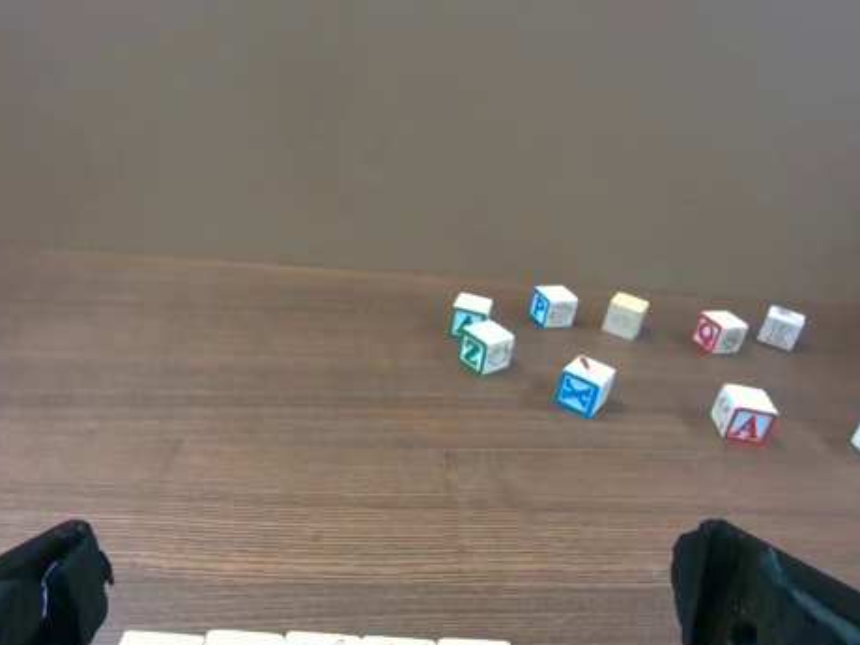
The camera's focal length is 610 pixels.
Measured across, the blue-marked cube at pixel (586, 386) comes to 1.4 inches.
